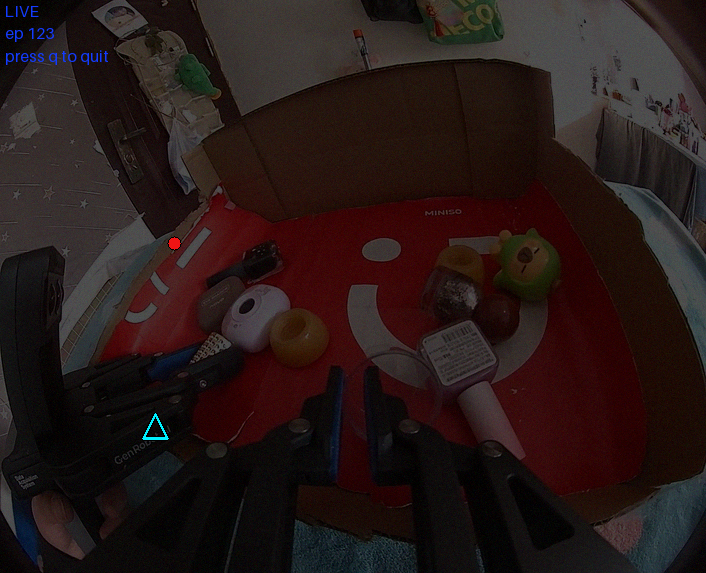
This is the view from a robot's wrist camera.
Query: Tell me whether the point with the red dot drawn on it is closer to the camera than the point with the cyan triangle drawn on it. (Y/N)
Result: N.
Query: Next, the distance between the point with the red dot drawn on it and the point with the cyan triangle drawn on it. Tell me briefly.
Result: Just about 21.4 centimetres.
